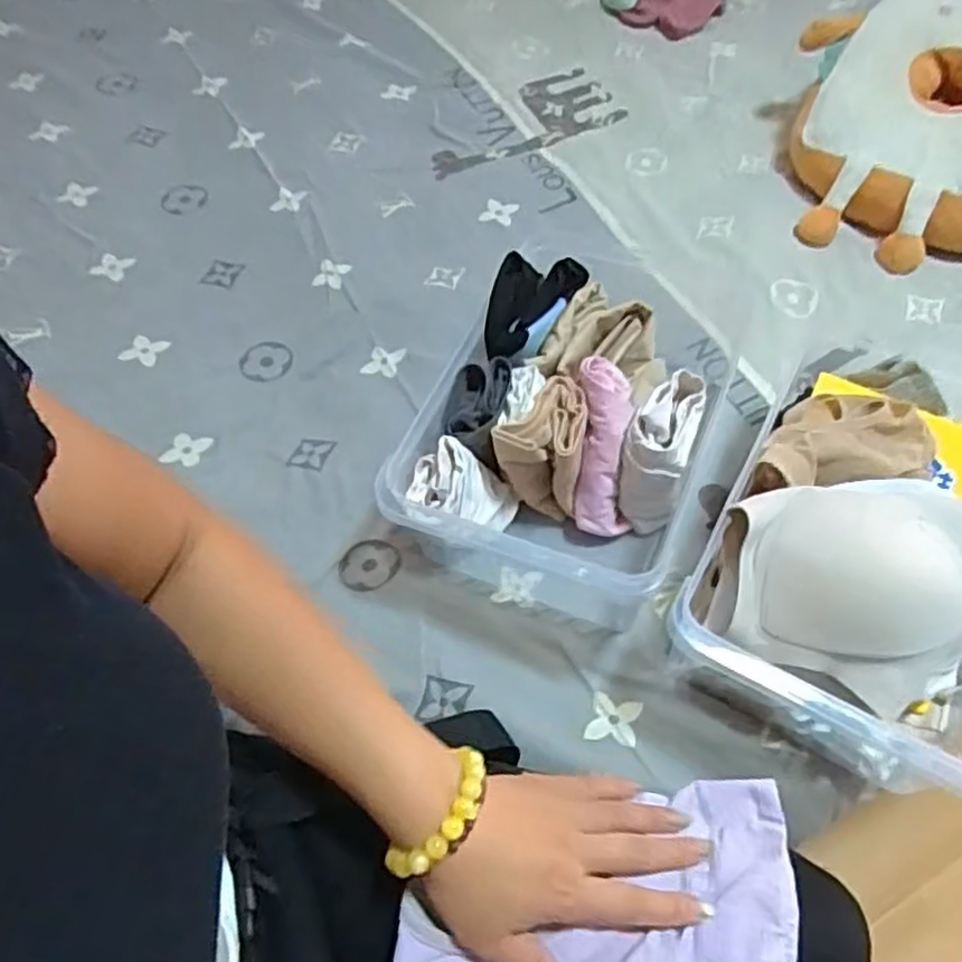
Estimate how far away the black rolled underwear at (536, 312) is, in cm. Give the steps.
Edge pixels: (565, 257), (490, 360)
Real size ≈ 11.2 cm
Size in the image = sqrt((565 - 490)^2 + (360 - 257)^2) = 127 px
Focal length ≈ 770 px
Distance from the camera = focal length * real size / size in the image = 770 * 11.2 / 127 = 67.9 cm
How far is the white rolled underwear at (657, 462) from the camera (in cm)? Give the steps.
Edge pixels: (685, 369), (635, 533)
Real size ≈ 14.7 cm
Size in the image = sqrt((685 - 635)^2 + (533 - 369)^2) = 171 px
Distance from the camera = focal length * real size / size in the image = 770 * 14.7 / 171 = 66.2 cm
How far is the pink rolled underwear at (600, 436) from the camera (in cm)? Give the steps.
Edge pixels: (606, 358), (600, 537)
Real size ≈ 15.2 cm
Size in the image = sqrt((606 - 600)^2 + (537 - 358)^2) = 179 px
Distance from the camera = focal length * real size / size in the image = 770 * 15.2 / 179 = 65.4 cm
